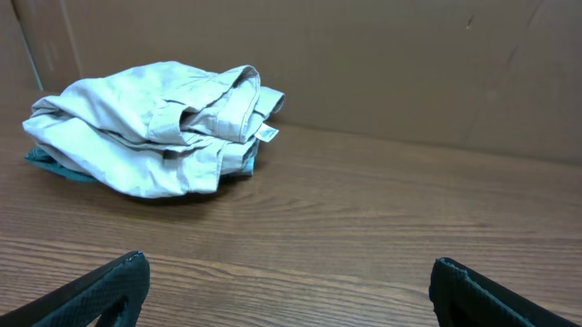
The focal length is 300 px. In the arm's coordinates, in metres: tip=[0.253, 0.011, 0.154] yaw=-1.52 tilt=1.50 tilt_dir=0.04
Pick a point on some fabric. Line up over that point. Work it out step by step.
Fabric: pixel (150, 127)
Where the gripper would land: below the image
Gap right in the image ≈ -0.149 m
Gap up in the image ≈ 0.240 m
Image right, in the arm's axes = (cos(yaw), sin(yaw)) = (cos(-1.52), sin(-1.52)) = (0.051, -0.999)
Image up, in the arm's axes = (-sin(yaw), cos(yaw)) = (0.999, 0.051)
Move = gap right × image right + gap up × image up = -0.149 × (0.051, -0.999) + 0.240 × (0.999, 0.051) = (0.232, 0.161) m
Goal = tip + move = (0.253, 0.011) + (0.232, 0.161) = (0.485, 0.172) m
Distance to move = √(0.232² + 0.161²) = 0.282 m
Lined up before moving (within 0.02 m)? 0.282 ≥ 0.02, so no
